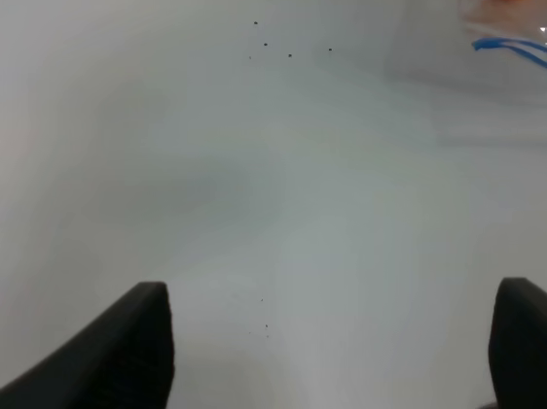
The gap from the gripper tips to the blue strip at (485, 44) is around 16.3 in.
